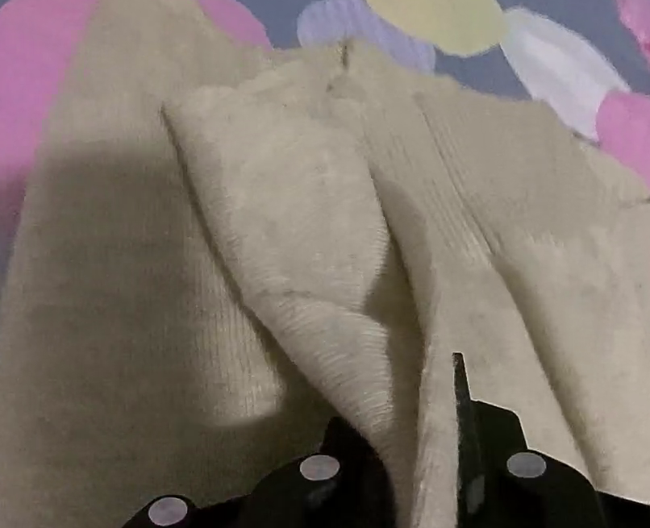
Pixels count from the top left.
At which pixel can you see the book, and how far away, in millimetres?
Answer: I can't find the book in this picture.
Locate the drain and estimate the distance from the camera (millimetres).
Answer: The camera can't see the drain from here.
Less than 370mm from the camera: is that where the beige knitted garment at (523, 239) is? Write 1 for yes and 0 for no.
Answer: 1
